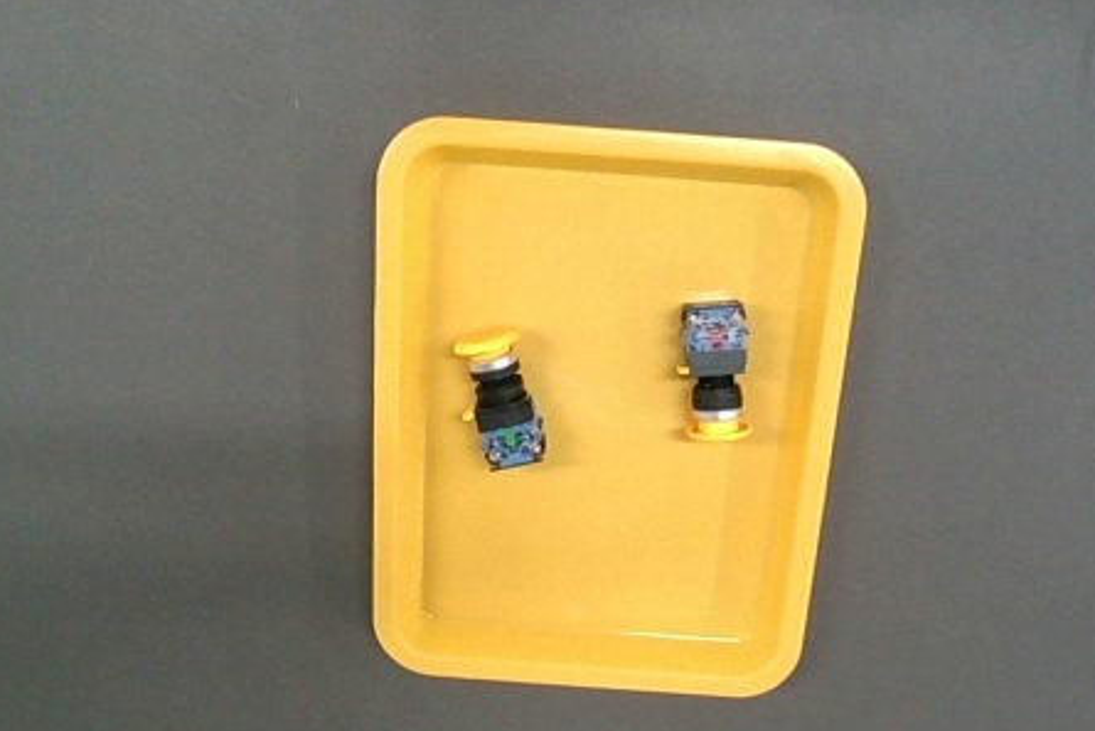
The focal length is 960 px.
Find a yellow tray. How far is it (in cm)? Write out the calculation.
Location: (641, 559)
Endpoints: (586, 686), (626, 131)
Size in pixels = sqrt((626 - 586)**2 + (686 - 131)**2) = 556 px
Real size ~ 33.2 cm
Distance = focal length * real size / size in pixels = 960 * 33.2 / 556 = 57.3 cm
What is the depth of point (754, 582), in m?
0.60
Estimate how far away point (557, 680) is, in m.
0.60
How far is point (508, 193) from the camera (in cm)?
53.9
